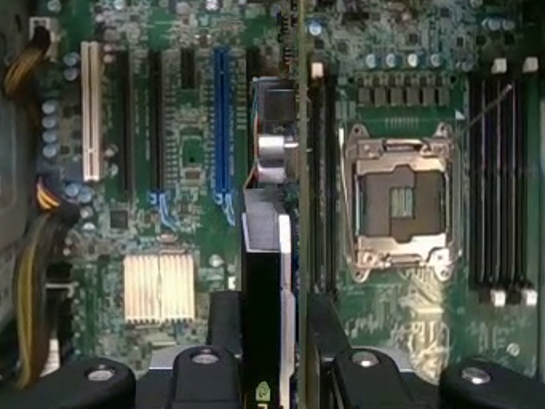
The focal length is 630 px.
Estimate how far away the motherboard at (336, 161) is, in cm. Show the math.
Actual size ≈ 31.9 cm
Edge pixels: (39, 169), (536, 157)
Size in the image = √((536 - 39)² + (169 - 157)²) = 497 px
Distance from the camera = focal length × actual size / size in the image = 630 × 31.9 / 497 = 40.4 cm
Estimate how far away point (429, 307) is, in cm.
40.9
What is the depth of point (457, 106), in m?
0.404
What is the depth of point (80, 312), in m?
0.405
